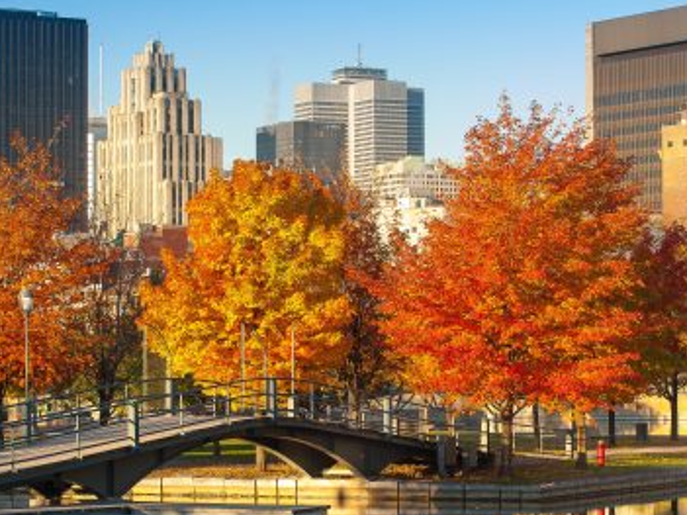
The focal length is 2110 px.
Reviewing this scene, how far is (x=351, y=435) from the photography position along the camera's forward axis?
64697 millimetres

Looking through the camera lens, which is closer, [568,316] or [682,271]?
[568,316]

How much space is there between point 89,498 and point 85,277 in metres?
8.72

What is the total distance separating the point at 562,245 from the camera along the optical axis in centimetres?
6573

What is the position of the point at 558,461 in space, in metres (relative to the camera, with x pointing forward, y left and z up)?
(74.04, -7.59, -7.18)

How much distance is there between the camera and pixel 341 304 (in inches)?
2807

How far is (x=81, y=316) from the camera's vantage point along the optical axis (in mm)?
74788

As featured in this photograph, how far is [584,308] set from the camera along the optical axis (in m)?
65.4

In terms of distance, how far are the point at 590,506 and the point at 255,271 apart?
1517 cm

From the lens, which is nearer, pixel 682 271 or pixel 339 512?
pixel 339 512

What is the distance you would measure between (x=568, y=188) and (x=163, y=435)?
1753cm

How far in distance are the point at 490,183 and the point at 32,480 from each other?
20522 mm

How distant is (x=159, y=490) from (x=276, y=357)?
652 centimetres

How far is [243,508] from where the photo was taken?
54439 mm

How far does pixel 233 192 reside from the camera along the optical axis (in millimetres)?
73419

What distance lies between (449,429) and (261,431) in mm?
13516

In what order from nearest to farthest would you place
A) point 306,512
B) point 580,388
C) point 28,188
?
1. point 306,512
2. point 580,388
3. point 28,188

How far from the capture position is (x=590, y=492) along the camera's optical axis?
6585 centimetres

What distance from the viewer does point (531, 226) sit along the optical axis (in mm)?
65755

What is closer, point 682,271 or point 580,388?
point 580,388

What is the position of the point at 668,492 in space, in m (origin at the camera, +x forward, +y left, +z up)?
(69.07, -10.69, -7.73)

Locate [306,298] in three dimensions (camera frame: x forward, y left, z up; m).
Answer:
(72.19, 1.27, -1.41)

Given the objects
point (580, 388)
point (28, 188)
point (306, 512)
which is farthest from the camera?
point (28, 188)
